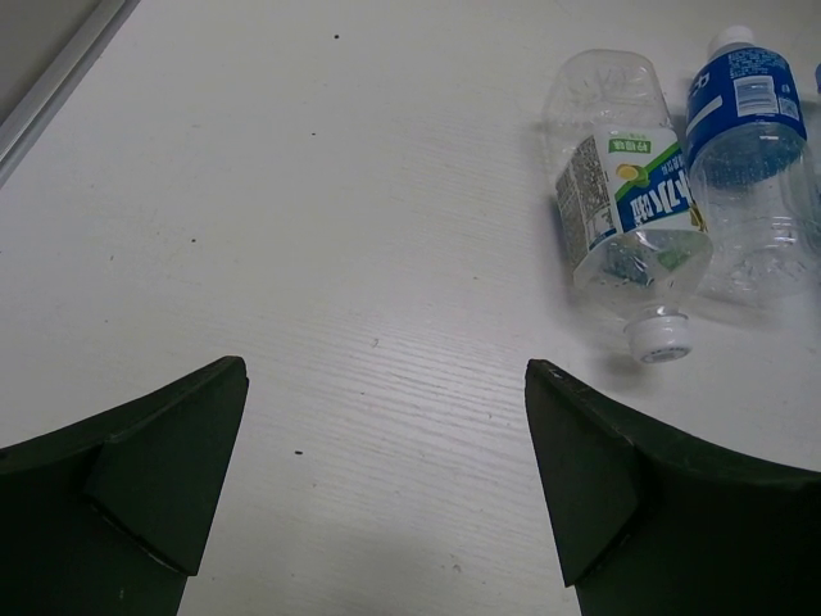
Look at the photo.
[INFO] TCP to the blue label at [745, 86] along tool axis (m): 0.229
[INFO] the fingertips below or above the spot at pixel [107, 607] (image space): above
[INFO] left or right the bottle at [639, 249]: right
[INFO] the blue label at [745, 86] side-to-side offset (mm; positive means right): 221
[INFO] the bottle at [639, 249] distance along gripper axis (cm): 11.0
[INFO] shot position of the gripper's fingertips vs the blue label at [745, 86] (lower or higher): lower
